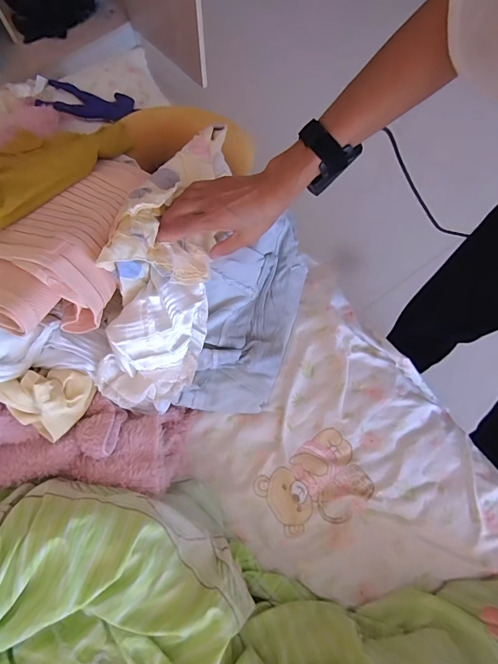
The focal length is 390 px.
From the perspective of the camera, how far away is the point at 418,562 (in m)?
0.545

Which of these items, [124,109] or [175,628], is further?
[124,109]

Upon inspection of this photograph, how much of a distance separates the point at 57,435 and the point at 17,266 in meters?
0.200

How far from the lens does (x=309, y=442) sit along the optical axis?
1.848 feet

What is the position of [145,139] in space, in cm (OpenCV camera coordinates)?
(-15.7, -29.1, 55.8)

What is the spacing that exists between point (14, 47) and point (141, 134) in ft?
3.569

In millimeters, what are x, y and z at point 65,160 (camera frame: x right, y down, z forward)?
(-235, -220, 467)

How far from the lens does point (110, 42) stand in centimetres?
126.6

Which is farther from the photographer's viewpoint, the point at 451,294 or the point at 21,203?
the point at 451,294

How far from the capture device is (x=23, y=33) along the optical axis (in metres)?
1.207

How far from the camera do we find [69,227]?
42.1 centimetres

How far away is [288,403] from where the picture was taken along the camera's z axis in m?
0.573

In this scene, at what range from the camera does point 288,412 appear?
56.9 centimetres

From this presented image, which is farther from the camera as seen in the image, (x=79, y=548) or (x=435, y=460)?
(x=435, y=460)

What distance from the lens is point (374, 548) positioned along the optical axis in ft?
1.794

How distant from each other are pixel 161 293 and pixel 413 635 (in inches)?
18.62

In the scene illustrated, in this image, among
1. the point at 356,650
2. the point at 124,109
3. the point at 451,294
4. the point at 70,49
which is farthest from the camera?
the point at 70,49

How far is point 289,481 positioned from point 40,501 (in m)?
0.306

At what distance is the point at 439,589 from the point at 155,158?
69.2 centimetres

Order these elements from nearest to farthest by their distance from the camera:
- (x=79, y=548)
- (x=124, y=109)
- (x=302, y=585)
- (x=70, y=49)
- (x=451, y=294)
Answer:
(x=79, y=548) < (x=302, y=585) < (x=124, y=109) < (x=451, y=294) < (x=70, y=49)

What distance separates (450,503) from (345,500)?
13.2 centimetres

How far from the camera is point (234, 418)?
0.572 metres

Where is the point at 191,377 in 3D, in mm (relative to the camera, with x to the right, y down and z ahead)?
(-77, 57, 510)
